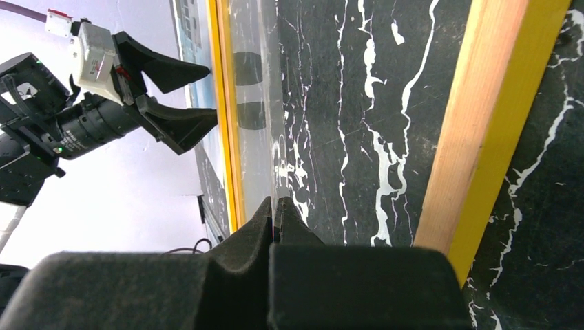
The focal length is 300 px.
Give me the depth of the point at column 443, row 149. Answer in centimetres. Use a full sentence.
The picture puts the point at column 443, row 149 at a depth of 10.6 centimeters.
Find the distance between the point at column 457, row 120 and the camera. Answer in centimetres. Use a full sentence.
From where the picture was taken, the point at column 457, row 120 is about 10.0 centimeters away.
Estimate the true distance between the point at column 443, row 149 and the point at column 334, row 112. Answer in centimetres. Use a full sentence.
Taking depth into account, the point at column 443, row 149 and the point at column 334, row 112 are 9.1 centimeters apart.
Find the depth of the point at column 497, row 82. Answer in centimetres. Use a full sentence.
From where the picture was taken, the point at column 497, row 82 is about 8.9 centimeters away.
Who's farther from the camera here, the point at column 334, row 112 or the point at column 432, row 119? Use a full sentence.
Comparing the point at column 432, row 119 and the point at column 334, row 112, the more distant object is the point at column 334, row 112.
